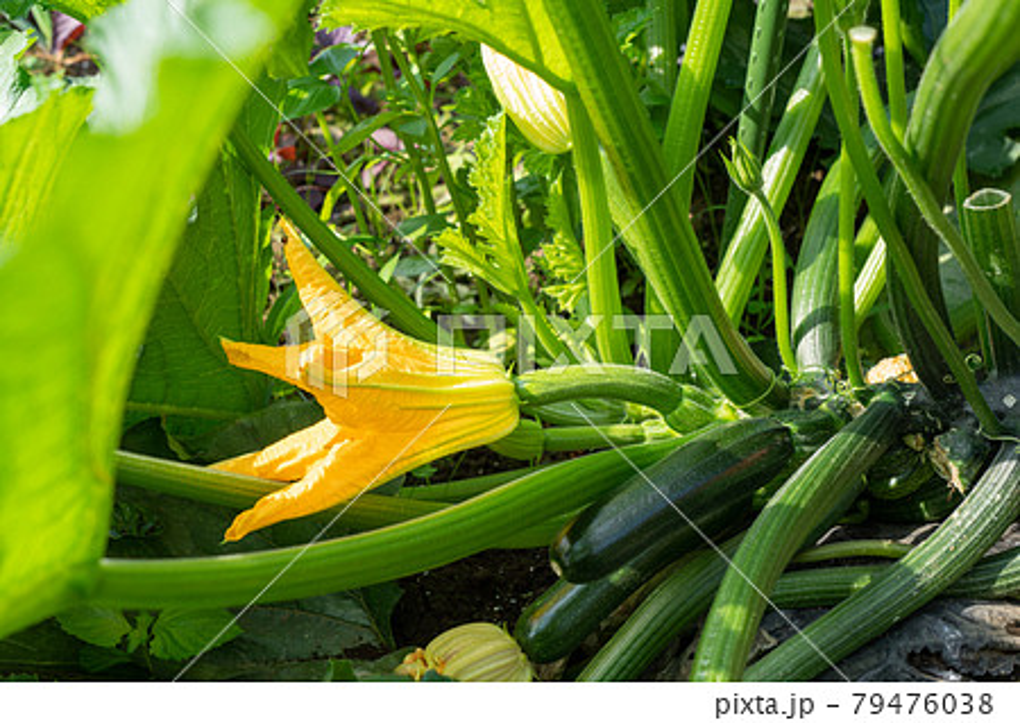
How much is the width of the thick plant stalk @ <372, 545>?

2.5cm.

What does the unopened flower bud @ <472, 656> measure across?

3.3cm.

How far apart, point to point, are the yellow flower petal @ <366, 402> and the dark green zucchini @ <676, 499>?

18.9cm.

The unopened flower bud @ <472, 656> is how far from the camera?

95.4cm.

